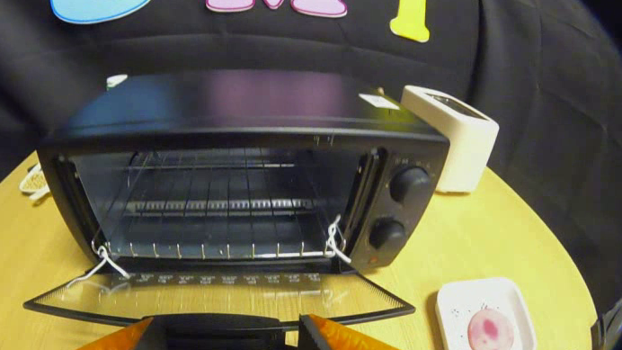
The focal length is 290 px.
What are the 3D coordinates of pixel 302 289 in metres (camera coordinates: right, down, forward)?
(-0.004, 0.132, 0.281)

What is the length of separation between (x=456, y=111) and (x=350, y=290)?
1.386 ft

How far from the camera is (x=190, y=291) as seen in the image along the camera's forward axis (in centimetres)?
25.2

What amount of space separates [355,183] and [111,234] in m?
0.24

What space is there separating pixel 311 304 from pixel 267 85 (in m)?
0.26

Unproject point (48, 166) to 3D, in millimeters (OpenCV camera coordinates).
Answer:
(-189, -13, 153)

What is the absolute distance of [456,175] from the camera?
49.5cm

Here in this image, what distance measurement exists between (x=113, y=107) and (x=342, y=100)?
20.4 centimetres

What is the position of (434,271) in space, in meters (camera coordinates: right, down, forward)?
(0.163, 0.130, 0.332)

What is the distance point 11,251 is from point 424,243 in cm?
56.3

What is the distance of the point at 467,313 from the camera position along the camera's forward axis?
10.85 inches

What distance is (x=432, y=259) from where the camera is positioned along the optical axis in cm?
35.0

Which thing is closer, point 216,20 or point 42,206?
point 42,206

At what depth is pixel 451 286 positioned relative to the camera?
0.30m

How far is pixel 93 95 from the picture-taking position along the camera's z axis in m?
0.57

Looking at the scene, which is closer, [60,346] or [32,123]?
[60,346]

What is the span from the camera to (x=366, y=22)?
0.70m

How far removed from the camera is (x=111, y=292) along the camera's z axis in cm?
22.3

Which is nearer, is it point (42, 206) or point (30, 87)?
point (42, 206)

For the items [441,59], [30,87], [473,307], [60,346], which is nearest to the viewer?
[60,346]

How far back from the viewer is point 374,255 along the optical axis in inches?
11.53

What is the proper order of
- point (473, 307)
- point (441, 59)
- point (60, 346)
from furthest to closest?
point (441, 59) > point (473, 307) > point (60, 346)

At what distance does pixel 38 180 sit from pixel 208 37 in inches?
20.54
